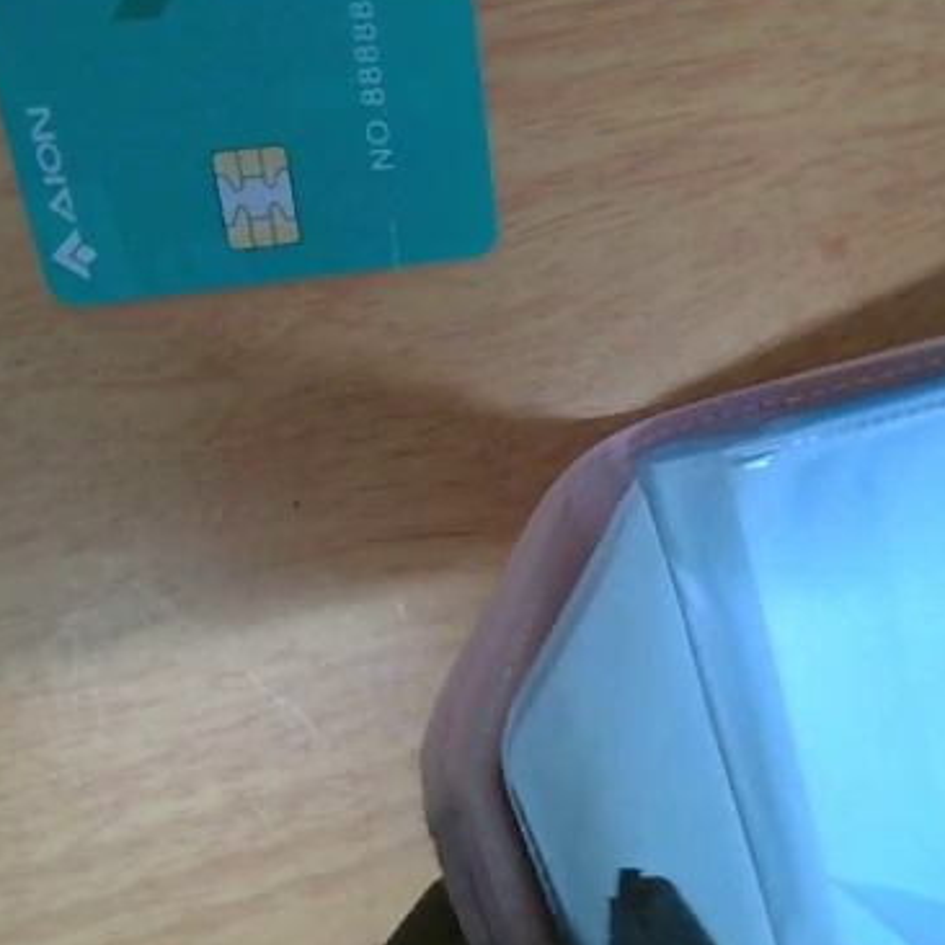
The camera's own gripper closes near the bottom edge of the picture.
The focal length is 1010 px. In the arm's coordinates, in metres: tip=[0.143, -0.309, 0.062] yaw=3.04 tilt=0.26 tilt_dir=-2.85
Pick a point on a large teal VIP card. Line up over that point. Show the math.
Large teal VIP card: at (223, 125)
Spot straight below the gripper: (551, 934)
Offset right in the picture ≈ -0.026 m
Offset up in the picture ≈ 0.073 m
Picture right, in the arm's axes = (cos(yaw), sin(yaw)) = (cos(3.04), sin(3.04)) = (-0.995, 0.101)
Picture up, in the arm's axes = (-sin(yaw), cos(yaw)) = (-0.101, -0.995)
Move = offset right × picture right + offset up × picture up = -0.026 × (-0.995, 0.101) + 0.073 × (-0.101, -0.995) = (0.018, -0.075) m
Goal = tip + move = (0.143, -0.309) + (0.018, -0.075) = (0.161, -0.384) m
Length of the move = √(0.018² + (-0.075)²) = 0.077 m
Already lined up (within 0.02 m)? 0.077 ≥ 0.02, so no
